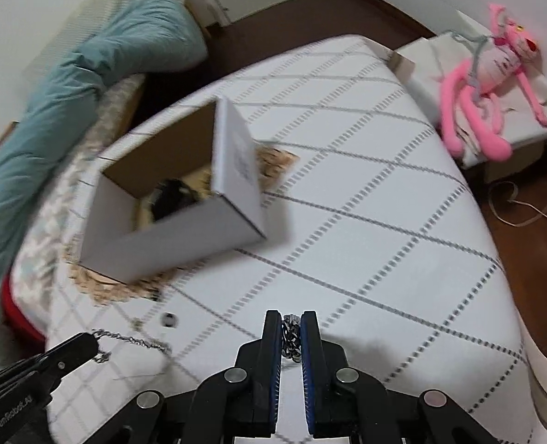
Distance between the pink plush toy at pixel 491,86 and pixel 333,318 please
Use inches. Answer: My estimate is 26.3 in.
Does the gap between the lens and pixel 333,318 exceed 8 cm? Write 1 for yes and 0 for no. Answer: 1
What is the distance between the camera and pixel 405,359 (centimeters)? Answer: 15.0 cm, roughly.
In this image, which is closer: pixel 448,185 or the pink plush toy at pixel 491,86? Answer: Pretty sure it's pixel 448,185.
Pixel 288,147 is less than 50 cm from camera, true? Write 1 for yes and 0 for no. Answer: 1
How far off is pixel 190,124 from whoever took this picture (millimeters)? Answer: It's roughly 261 mm from the lens.
